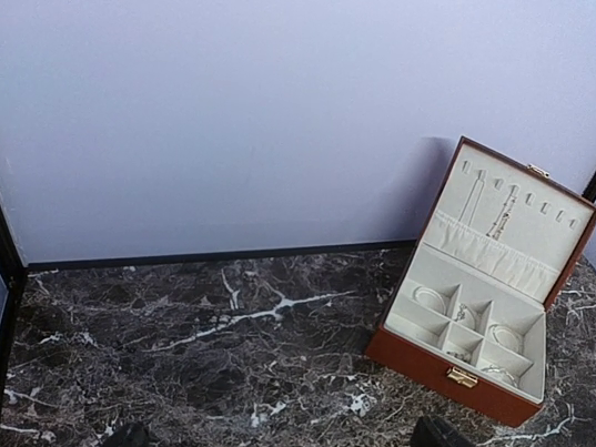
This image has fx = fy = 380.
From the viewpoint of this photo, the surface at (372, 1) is 0.382 metres away.
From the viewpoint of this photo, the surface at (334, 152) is 0.502 metres away.
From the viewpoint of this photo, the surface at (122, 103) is 0.380 metres away.
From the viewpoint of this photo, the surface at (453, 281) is 0.524 metres away.
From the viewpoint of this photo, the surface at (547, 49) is 0.481 metres away.
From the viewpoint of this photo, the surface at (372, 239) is 0.634 metres away.
